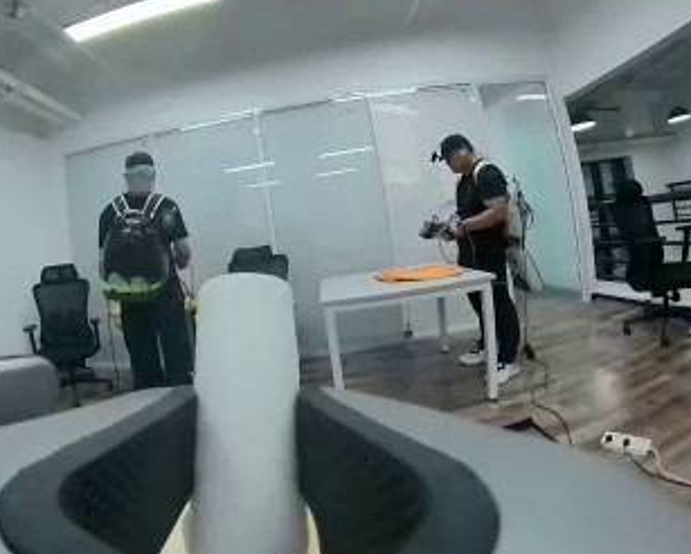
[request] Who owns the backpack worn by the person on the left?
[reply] The photo can't show who owns that backpack.
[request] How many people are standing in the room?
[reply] There are two people standing in the room.
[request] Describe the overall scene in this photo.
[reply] This is an indoor office-like space with a wood-look floor, glass-like panels along the back and black office chairs. People in dark clothes and caps stand wearing backpacks, one of them beside a white table with something orange on it. A gripper holding a pale, rounded upright object fills the foreground.
[request] Is the distance from the camera to pixel (214, 41) greater than the distance to the white table near (408, 293)?
[reply] Yes
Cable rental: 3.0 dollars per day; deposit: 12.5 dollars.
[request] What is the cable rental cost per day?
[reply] 3.0 dollars
